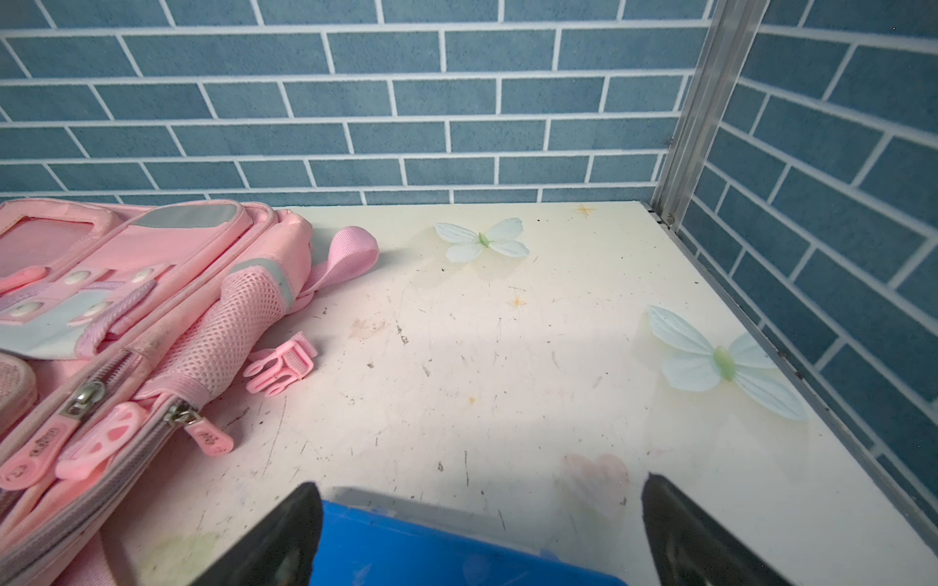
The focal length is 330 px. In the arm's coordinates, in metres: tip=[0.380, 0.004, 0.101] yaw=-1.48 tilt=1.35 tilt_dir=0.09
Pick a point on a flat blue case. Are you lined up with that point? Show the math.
Flat blue case: pixel (431, 553)
Where the gripper would land if lowered vertically: (476, 574)
Error right in the image ≈ -0.020 m
Error up in the image ≈ 0.008 m
Image right, in the arm's axes = (cos(yaw), sin(yaw)) = (cos(-1.48), sin(-1.48)) = (0.091, -0.996)
Image up, in the arm's axes = (-sin(yaw), cos(yaw)) = (0.996, 0.091)
Move = error right · image right + error up · image up = -0.020 · (0.091, -0.996) + 0.008 · (0.996, 0.091) = (0.006, 0.021) m
Goal = tip + move = (0.380, 0.004) + (0.006, 0.021) = (0.386, 0.025) m
Length of the move = √(0.006² + 0.021²) = 0.022 m
Lined up (within 0.02 m)? 0.022 ≥ 0.02, so no
